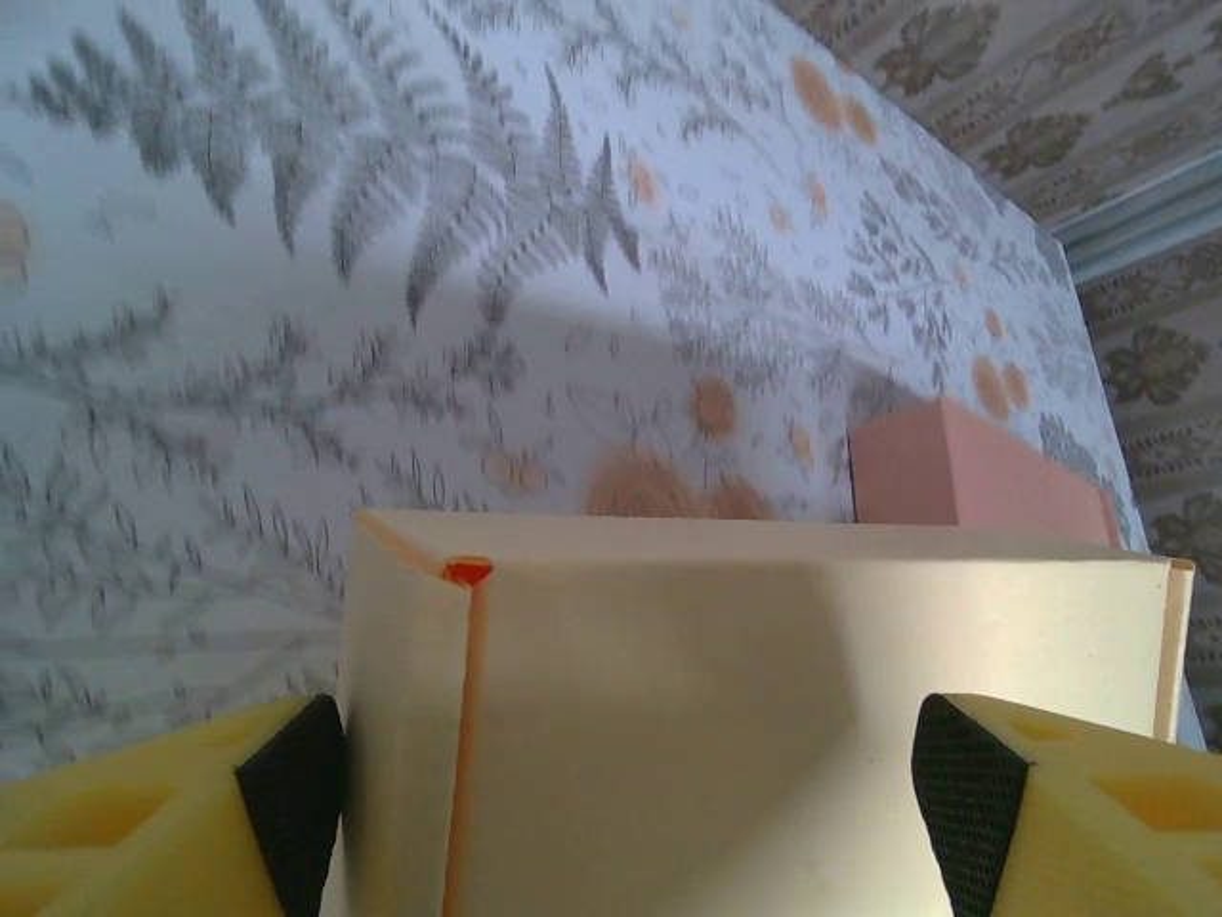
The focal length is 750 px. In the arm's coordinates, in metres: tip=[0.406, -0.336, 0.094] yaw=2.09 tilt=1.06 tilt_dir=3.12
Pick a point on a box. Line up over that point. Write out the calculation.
Box: pixel (764, 709)
Spot straight below the gripper: (631, 731)
Offset right in the image ≈ 0.009 m
Offset up in the image ≈ 0.002 m
Image right, in the arm's axes = (cos(yaw), sin(yaw)) = (cos(2.09), sin(2.09)) = (-0.496, 0.868)
Image up, in the arm's axes = (-sin(yaw), cos(yaw)) = (-0.868, -0.496)
Move = offset right · image right + offset up · image up = 0.009 · (-0.496, 0.868) + 0.002 · (-0.868, -0.496) = (-0.006, 0.007) m
Target = tip + move = (0.406, -0.336) + (-0.006, 0.007) = (0.400, -0.329) m
Length of the move = √((-0.006)² + 0.007²) = 0.009 m
Lined up before the move (within 0.02 m)? 0.009 < 0.02, so yes
